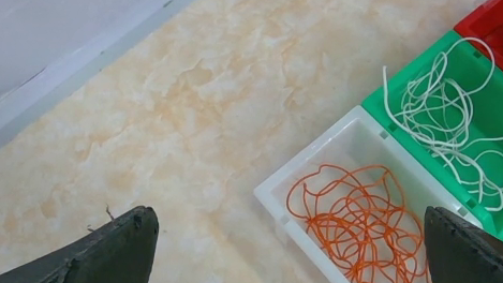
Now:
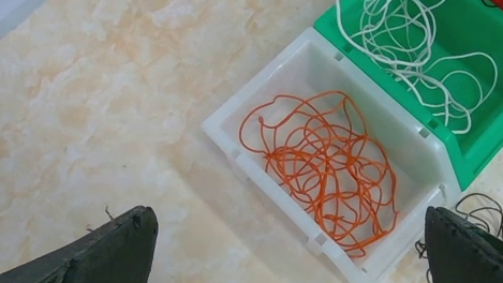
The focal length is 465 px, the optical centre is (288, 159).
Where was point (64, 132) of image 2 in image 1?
[110, 195]
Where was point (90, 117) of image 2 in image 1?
[135, 182]
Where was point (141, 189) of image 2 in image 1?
[178, 254]
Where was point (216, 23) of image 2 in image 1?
[257, 98]
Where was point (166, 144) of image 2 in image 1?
[206, 212]
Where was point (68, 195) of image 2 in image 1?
hidden
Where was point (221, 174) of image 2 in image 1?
[256, 244]
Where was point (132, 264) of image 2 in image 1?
on the gripper
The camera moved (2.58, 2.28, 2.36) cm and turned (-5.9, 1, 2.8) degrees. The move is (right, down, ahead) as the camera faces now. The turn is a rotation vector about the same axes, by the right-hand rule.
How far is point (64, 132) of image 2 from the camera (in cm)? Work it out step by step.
In image 1: (110, 195)
Lens distortion: small
Without the rotation = (110, 195) rotated by (5.9, -1, -2.8) degrees = (102, 156)
Parallax in x = 102 − 64 = 38 px
Pixels from centre = 102 − 288 = -186 px
Depth = (focal length × move right − pixels from centre × move ahead) / parallax = (465 × 2.58 − (-186) × 2.36) / 38 = (1199.7 − (-438.96)) / 38 = 1638.66 / 38 = 43.1 cm
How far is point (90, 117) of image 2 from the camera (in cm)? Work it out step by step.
In image 1: (135, 182)
Lens distortion: small
Without the rotation = (135, 182) rotated by (5.9, -1, -2.8) degrees = (126, 142)
Parallax in x = 126 − 90 = 36 px
Pixels from centre = 126 − 288 = -162 px
Depth = (focal length × move right − pixels from centre × move ahead) / parallax = (465 × 2.58 − (-162) × 2.36) / 36 = (1199.7 − (-382.32)) / 36 = 1582.02 / 36 = 43.9 cm
